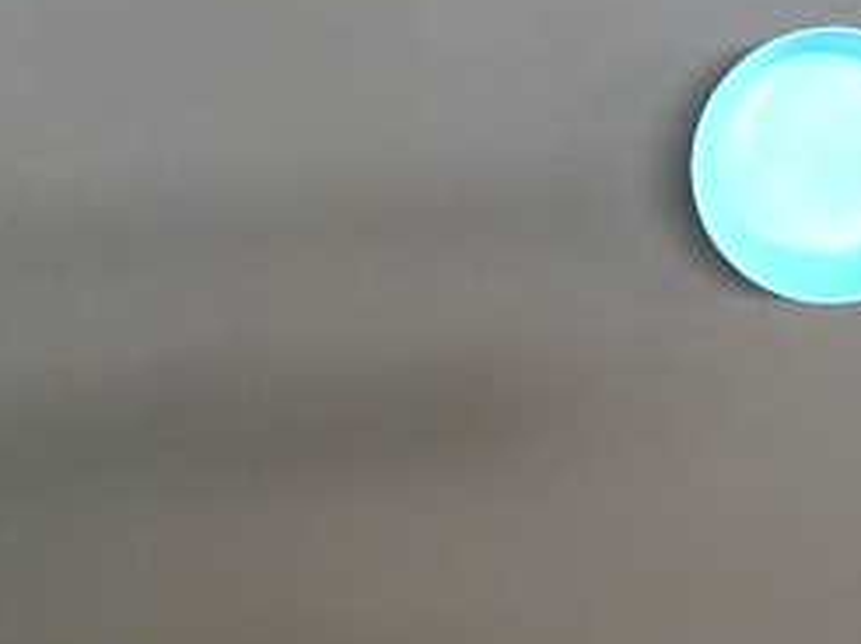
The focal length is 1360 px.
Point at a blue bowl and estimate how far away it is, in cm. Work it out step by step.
Position in the image: (834, 162)
Edge pixels: (834, 29), (834, 302)
Size in pixels = 302 - 29 = 273 px
Physical size ≈ 12.2 cm
Distance = focal length * physical size / size in pixels = 1360 * 12.2 / 273 = 60.8 cm
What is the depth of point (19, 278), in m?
0.64
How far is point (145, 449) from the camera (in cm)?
64.6
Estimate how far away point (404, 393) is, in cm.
64.0
